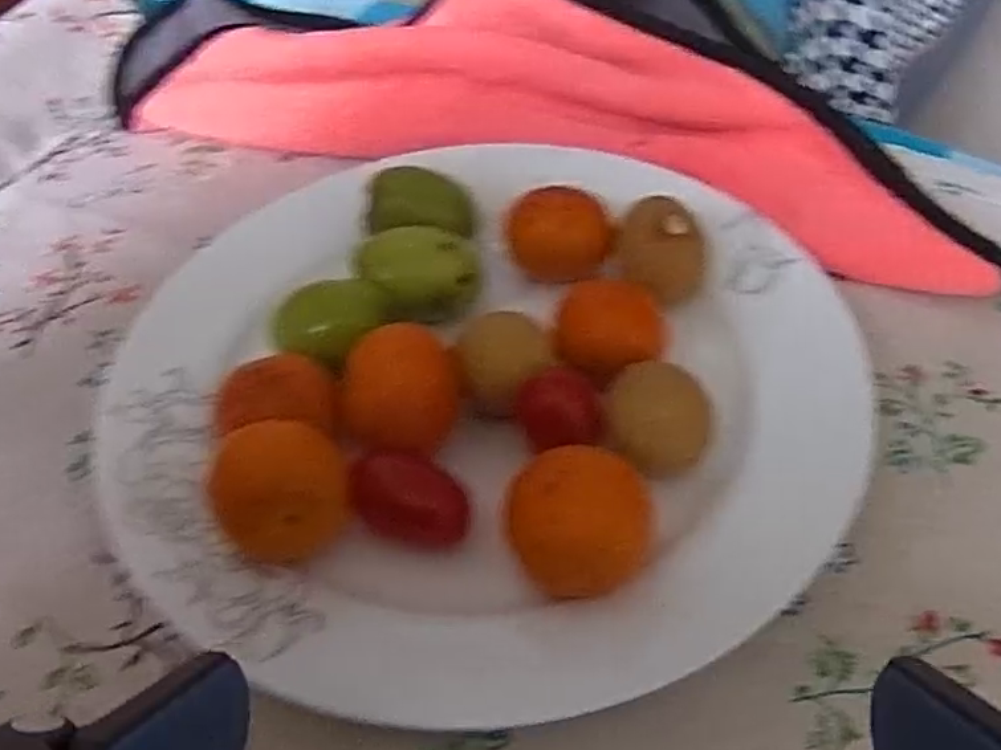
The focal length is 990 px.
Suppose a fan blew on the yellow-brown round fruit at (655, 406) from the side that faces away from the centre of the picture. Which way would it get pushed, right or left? left
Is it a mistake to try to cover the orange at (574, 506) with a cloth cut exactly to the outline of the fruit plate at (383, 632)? no
